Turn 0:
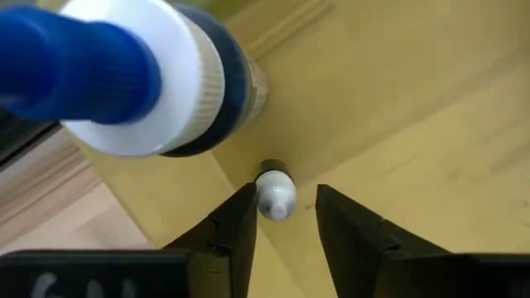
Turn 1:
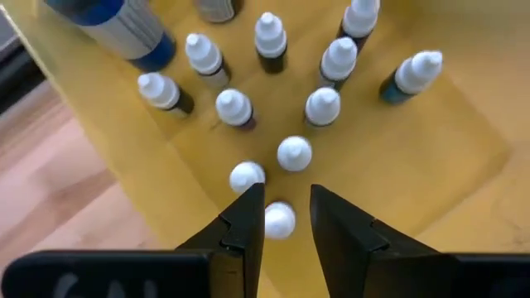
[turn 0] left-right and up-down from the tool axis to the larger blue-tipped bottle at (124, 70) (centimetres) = left by 2.8; up by 5.3
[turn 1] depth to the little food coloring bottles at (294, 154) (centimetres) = 13.3
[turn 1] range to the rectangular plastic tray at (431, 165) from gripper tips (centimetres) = 10.5
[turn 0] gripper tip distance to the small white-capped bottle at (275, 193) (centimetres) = 0.9
